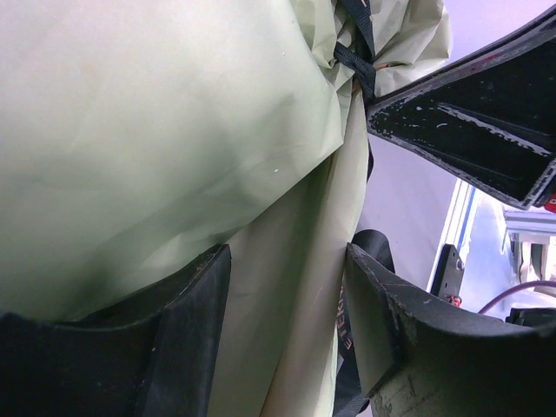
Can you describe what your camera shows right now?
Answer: A pale green, creased, sheet-like material fills much of the view, and a fold of it sits between my two black gripper fingers. Near the top it is gathered with a dark strap, and a dark tapered object comes in from the right. Behind it are a pale lavender surface and, at the far right, a cable and some other items.
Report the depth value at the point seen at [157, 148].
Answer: Roughly 10.5 cm.
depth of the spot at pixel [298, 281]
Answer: Its depth is about 14.5 cm.
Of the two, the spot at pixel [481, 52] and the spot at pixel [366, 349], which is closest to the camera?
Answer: The spot at pixel [366, 349].
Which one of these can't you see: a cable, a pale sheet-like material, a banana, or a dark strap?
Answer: Banana
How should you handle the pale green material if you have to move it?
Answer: Keep a firm grip on the fold and move slowly so that the thin material doesn't slip or tear.
